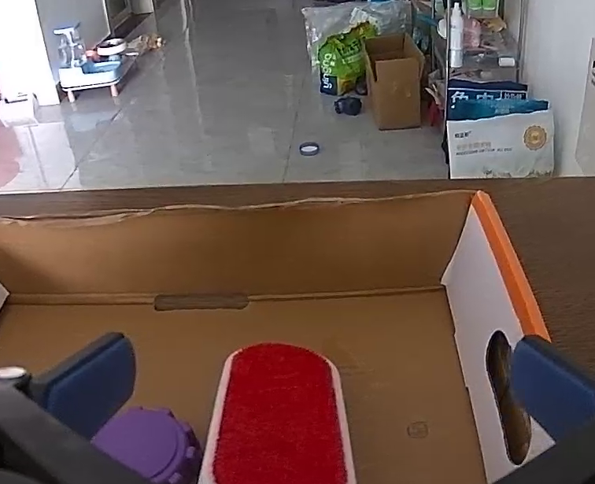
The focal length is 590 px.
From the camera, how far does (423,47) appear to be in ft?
7.099

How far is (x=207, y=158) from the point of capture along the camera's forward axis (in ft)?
6.993

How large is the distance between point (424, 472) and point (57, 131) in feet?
8.388

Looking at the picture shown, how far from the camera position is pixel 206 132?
7.567 ft

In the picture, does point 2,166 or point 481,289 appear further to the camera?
point 2,166

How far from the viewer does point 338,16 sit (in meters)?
2.472

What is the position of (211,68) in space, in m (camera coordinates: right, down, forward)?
(-0.440, -0.866, 2.848)

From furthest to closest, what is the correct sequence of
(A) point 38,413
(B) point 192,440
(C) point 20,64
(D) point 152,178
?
(C) point 20,64 > (D) point 152,178 > (B) point 192,440 > (A) point 38,413

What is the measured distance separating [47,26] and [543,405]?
9.468 ft

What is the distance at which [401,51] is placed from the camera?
2.212 m

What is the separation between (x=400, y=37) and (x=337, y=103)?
36.7 centimetres

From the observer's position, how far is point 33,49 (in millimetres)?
2468

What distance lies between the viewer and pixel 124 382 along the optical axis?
124 millimetres

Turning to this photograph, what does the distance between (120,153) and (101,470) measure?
2.308m

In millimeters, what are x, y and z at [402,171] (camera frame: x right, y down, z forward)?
(346, -232, 1907)

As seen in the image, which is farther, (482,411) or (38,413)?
(482,411)

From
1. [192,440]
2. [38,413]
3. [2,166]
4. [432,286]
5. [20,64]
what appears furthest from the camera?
[20,64]

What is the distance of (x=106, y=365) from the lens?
0.117 meters

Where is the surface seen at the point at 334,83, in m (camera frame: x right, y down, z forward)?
(0.152, -0.651, 2.359)

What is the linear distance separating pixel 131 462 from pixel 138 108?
2.515 metres

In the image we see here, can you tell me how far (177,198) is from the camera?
418 millimetres

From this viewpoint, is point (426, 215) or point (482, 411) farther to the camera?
point (426, 215)

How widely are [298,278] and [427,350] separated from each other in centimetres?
8.6
